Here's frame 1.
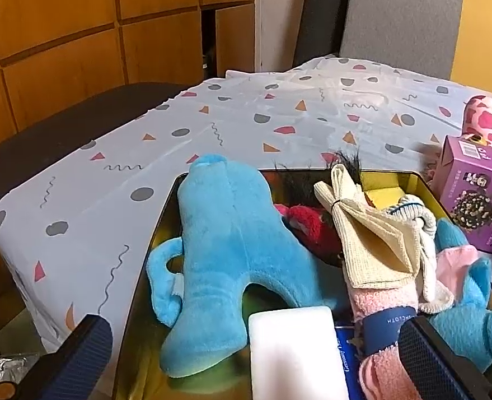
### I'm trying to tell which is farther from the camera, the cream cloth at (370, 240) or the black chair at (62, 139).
black chair

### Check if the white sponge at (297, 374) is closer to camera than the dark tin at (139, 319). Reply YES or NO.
YES

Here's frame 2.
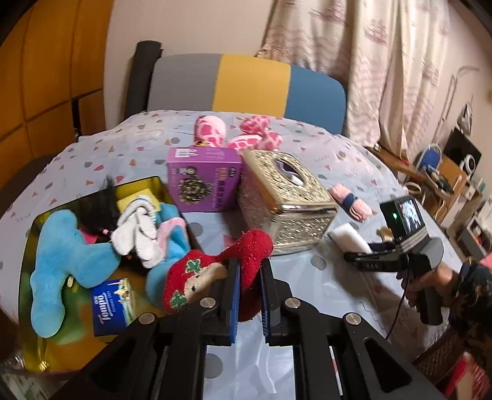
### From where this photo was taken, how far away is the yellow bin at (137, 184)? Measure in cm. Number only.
32.0

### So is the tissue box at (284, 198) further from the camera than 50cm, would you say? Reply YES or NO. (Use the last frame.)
NO

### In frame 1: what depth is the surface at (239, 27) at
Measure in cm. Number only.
133.3

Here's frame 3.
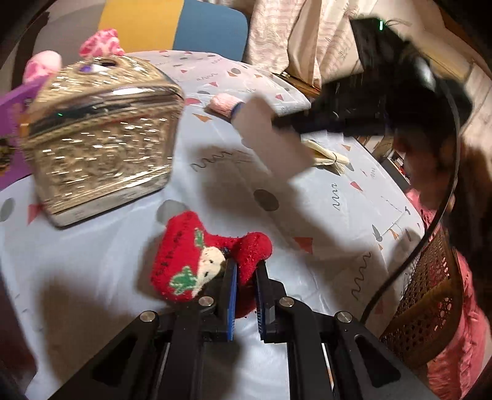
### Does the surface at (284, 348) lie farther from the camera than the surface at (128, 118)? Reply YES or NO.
YES

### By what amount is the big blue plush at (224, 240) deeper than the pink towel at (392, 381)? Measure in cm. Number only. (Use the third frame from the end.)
8.3

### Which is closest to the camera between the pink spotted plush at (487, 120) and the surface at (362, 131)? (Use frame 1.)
pink spotted plush at (487, 120)

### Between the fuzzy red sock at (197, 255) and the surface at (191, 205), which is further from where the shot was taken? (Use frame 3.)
surface at (191, 205)

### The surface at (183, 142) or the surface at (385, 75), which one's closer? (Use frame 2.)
surface at (183, 142)

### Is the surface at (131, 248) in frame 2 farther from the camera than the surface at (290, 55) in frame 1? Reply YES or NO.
NO

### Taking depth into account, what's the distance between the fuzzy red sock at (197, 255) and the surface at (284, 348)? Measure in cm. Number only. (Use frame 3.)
9.4

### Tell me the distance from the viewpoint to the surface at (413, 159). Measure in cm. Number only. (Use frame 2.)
123.4

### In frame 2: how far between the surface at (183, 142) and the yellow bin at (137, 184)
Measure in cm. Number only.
30.9

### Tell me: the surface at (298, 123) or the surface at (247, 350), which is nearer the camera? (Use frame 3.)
surface at (247, 350)

